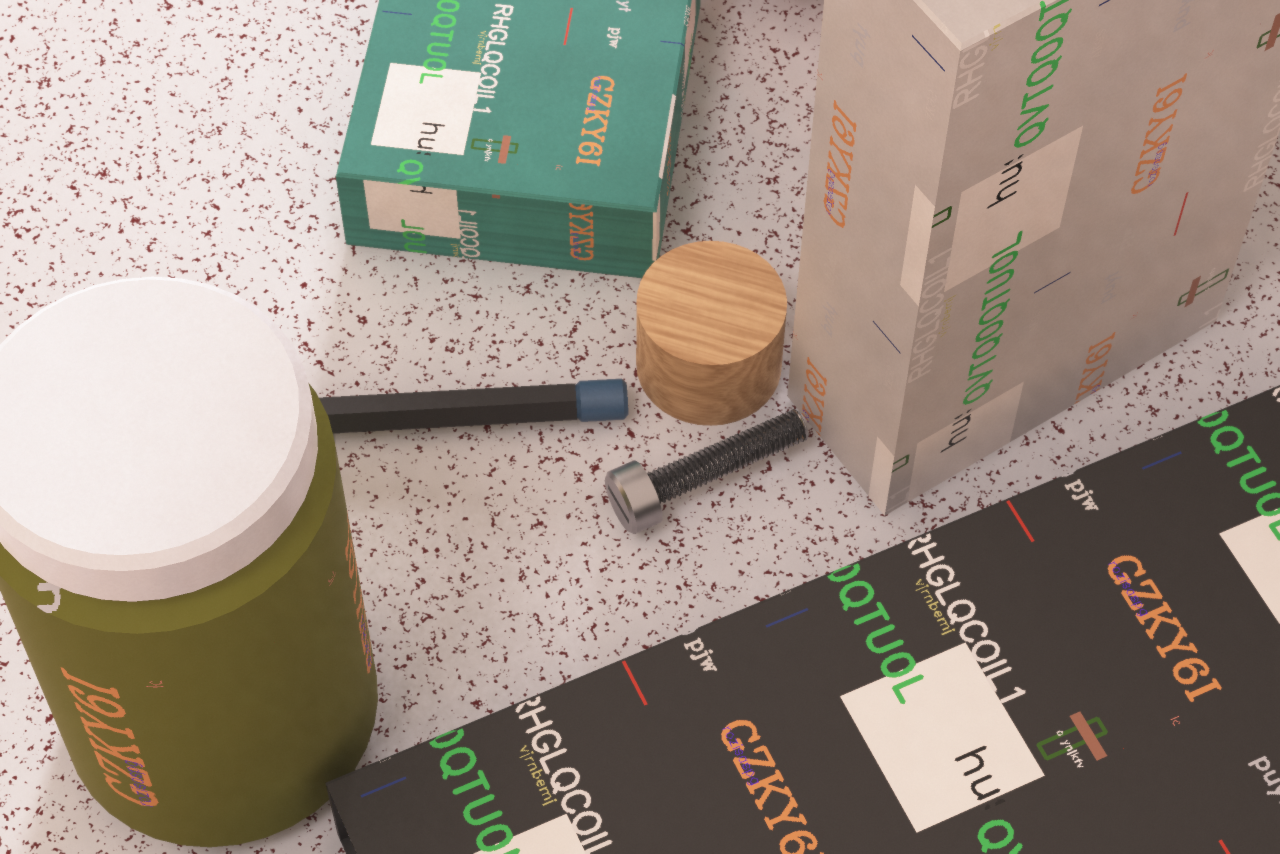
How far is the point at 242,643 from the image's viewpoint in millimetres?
483

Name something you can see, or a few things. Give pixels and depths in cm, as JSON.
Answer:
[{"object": "jar", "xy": [182, 559], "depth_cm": 45.7}]

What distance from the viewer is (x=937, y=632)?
1.818 ft

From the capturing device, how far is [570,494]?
1.977 ft

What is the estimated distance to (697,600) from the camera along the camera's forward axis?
588 mm

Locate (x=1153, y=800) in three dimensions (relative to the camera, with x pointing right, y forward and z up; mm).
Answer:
(103, 534, -75)

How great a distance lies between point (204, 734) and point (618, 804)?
8.5 cm

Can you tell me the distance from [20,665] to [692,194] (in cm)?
19.5

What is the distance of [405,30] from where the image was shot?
63.7cm

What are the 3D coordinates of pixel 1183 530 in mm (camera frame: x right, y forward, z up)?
(116, 567, -22)

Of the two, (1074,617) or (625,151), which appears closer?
(1074,617)

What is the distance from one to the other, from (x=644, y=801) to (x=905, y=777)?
0.053 metres

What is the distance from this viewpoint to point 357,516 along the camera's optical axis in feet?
1.967

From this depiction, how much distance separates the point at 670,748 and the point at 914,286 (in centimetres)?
10.5

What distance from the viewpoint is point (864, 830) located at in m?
0.531

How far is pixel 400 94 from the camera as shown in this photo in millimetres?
627

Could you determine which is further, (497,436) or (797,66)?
(797,66)

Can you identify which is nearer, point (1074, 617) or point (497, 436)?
point (1074, 617)
